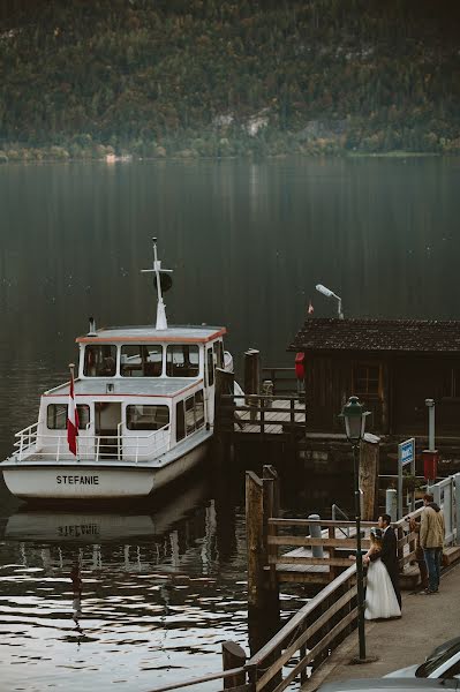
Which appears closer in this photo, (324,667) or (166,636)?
(324,667)

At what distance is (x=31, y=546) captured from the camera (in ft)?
133

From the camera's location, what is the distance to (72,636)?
107 feet

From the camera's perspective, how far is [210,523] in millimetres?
43125

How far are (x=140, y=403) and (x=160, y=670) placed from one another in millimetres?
15304

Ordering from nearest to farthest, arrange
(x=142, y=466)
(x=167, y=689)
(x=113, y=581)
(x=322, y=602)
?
1. (x=167, y=689)
2. (x=322, y=602)
3. (x=113, y=581)
4. (x=142, y=466)

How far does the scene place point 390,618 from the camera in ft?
92.7

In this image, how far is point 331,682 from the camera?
2470cm

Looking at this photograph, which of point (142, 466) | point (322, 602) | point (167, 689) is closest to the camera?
point (167, 689)

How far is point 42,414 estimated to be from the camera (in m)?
45.6

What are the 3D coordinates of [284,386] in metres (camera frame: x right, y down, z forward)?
(1.96, 1.48, 67.06)

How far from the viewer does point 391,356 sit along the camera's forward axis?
46312mm

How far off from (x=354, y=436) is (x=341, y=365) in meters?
20.1

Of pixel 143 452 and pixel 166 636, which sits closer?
pixel 166 636

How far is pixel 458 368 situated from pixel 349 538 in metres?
14.3

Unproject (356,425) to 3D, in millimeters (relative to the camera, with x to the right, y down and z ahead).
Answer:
(1829, 1139, 26766)

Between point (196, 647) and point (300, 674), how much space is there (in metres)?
4.14

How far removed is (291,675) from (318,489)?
21.5 meters

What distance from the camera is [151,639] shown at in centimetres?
3234

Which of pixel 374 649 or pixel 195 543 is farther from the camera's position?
pixel 195 543

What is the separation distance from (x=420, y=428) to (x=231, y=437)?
5227 millimetres

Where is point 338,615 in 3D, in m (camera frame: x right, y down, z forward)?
(1.78, 4.42, 30.44)

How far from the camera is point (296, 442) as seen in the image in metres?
47.7
